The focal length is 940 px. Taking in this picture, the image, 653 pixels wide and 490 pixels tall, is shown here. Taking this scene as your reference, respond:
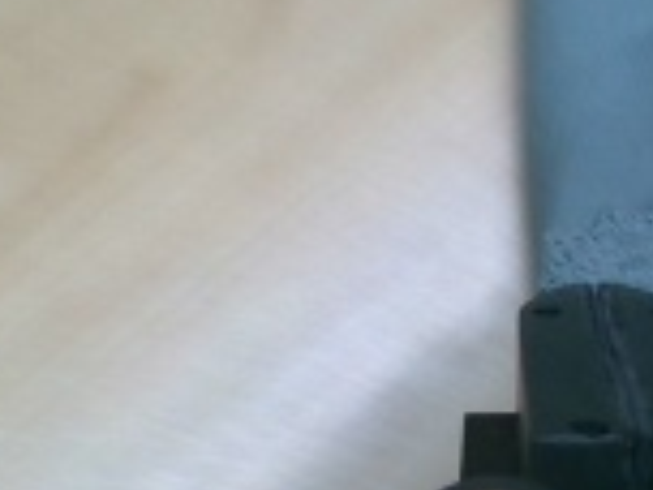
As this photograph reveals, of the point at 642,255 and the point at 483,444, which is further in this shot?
the point at 642,255

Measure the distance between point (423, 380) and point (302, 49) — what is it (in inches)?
3.13

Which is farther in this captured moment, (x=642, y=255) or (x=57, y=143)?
(x=57, y=143)

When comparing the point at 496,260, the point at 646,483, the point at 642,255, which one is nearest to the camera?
the point at 646,483

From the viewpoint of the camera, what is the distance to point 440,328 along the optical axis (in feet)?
0.550

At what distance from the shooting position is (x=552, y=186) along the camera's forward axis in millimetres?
175

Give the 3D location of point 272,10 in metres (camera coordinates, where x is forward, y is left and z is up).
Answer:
(0.210, 0.010, 0.050)

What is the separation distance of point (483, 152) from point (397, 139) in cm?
1.7

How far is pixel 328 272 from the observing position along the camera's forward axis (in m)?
0.176

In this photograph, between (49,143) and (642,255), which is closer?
(642,255)

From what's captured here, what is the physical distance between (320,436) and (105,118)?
82 mm

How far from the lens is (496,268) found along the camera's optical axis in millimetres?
172

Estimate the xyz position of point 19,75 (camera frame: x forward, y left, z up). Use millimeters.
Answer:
(209, 61, 34)

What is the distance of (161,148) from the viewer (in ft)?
0.640

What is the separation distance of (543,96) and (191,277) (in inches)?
3.04

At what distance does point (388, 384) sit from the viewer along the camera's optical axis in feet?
0.537

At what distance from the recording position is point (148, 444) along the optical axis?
0.538ft

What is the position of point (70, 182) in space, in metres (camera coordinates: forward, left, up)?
(0.193, 0.048, 0.012)

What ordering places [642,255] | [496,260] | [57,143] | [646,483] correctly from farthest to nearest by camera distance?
[57,143]
[496,260]
[642,255]
[646,483]

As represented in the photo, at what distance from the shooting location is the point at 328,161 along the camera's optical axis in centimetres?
18.9

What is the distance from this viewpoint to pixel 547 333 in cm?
10.8

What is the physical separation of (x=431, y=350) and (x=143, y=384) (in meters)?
0.050

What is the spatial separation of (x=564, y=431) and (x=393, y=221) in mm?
102
